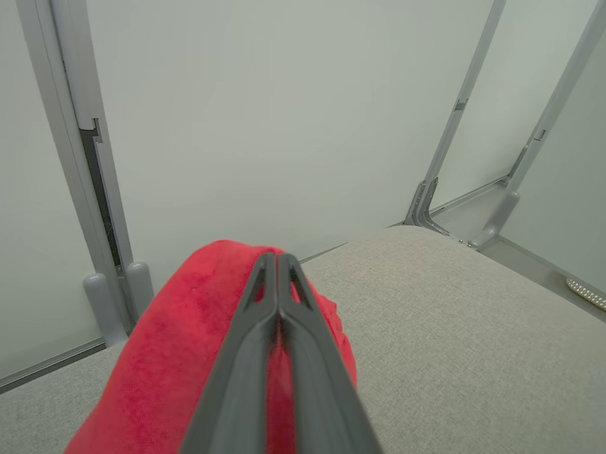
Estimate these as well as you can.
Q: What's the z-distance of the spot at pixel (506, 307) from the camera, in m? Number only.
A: 0.412
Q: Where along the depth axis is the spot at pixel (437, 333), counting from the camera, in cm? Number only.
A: 35.2
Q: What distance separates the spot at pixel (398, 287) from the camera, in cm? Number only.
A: 41.0
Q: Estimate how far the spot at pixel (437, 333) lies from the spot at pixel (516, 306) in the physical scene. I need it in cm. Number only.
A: 14.8
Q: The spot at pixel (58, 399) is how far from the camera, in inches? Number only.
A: 8.9
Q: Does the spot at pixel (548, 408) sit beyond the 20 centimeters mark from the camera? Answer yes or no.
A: yes
